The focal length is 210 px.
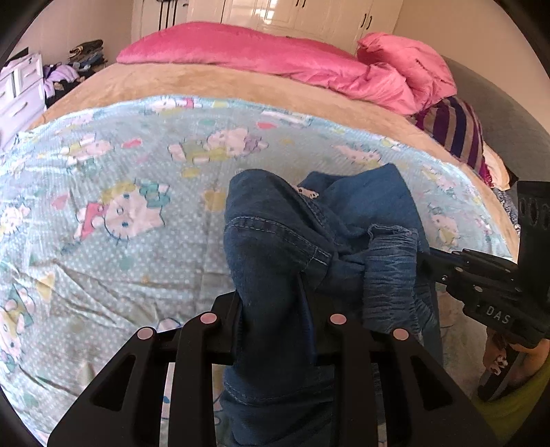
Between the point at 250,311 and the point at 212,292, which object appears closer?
the point at 250,311

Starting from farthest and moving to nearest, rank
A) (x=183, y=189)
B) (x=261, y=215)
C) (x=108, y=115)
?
(x=108, y=115) → (x=183, y=189) → (x=261, y=215)

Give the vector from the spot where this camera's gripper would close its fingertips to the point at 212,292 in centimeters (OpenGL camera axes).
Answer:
(-4.7, -1.7, -2.5)

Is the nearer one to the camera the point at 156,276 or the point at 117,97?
the point at 156,276

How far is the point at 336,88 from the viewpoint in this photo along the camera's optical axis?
0.58 m

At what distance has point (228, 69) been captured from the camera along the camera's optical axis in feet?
1.89

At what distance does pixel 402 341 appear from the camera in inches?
2.21

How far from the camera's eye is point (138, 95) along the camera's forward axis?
0.35 m

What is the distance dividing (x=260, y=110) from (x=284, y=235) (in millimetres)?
333

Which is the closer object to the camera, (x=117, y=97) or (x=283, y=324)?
(x=283, y=324)

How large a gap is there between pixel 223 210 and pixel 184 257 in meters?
0.06

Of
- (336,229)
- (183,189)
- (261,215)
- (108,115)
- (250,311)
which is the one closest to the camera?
(250,311)

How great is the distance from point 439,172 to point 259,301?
0.55 metres

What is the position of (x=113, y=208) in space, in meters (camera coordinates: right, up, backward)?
(-0.168, 0.018, -0.175)

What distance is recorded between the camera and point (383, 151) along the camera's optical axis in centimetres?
36.6

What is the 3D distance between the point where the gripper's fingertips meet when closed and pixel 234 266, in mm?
34

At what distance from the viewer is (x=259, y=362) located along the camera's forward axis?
8.9cm

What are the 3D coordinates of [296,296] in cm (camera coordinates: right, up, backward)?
(1.2, -3.6, -10.4)

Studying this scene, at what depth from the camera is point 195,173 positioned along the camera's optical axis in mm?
228

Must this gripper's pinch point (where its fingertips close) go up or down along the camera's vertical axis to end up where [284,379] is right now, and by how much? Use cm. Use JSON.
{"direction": "down", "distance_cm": 4.1}

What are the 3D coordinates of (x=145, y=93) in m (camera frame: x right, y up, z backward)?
(-0.310, 0.323, -0.366)

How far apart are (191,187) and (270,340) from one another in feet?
0.59

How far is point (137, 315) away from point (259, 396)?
0.11 metres

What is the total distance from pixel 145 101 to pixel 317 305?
0.47m

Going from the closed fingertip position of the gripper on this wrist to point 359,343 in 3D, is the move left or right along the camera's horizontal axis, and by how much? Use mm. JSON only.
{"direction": "right", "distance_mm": 30}

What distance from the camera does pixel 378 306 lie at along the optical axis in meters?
0.11

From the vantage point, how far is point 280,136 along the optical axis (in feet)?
1.02
